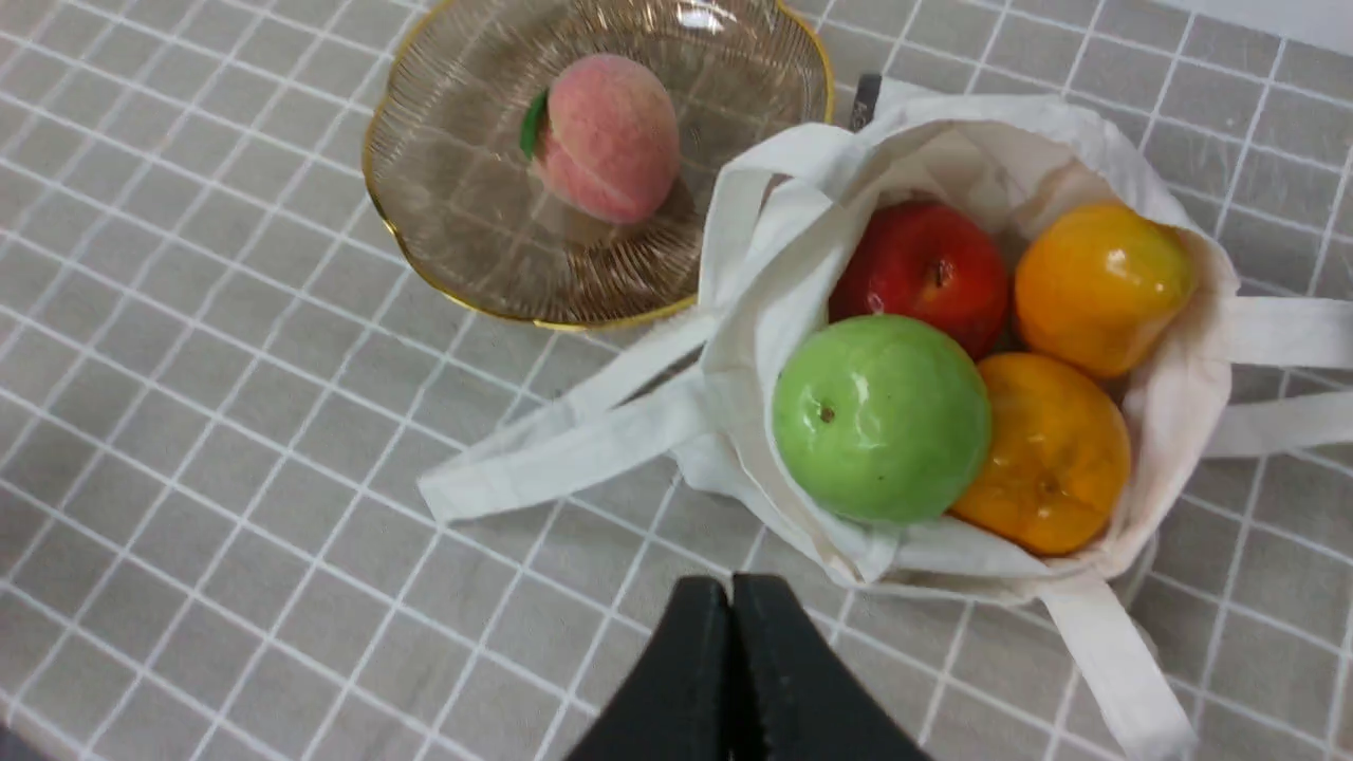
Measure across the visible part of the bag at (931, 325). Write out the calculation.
Real size ≈ 20.4 cm
Opposite edges: (843, 584), (1010, 96)
Apparent size = √((1010 - 843)² + (584 - 96)²) = 516 px
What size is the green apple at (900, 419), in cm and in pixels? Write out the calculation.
Real size ≈ 7.9 cm
Opposite edges: (773, 419), (990, 419)
Apparent size = 990 - 773 = 217 px
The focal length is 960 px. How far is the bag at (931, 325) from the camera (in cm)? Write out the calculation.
Distance = focal length · real size / apparent size = 960 · 20.4 / 516 = 38.0 cm
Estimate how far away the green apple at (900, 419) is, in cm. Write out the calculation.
Distance = focal length · real size / apparent size = 960 · 7.9 / 217 = 34.9 cm
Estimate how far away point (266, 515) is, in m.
0.49
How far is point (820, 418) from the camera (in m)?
0.35
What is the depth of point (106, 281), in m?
0.56
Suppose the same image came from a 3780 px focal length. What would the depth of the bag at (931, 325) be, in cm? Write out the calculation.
Distance = focal length · real size / apparent size = 3780 · 20.4 / 516 = 149.4 cm
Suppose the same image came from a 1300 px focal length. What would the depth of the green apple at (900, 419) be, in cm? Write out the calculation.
Distance = focal length · real size / apparent size = 1300 · 7.9 / 217 = 47.3 cm
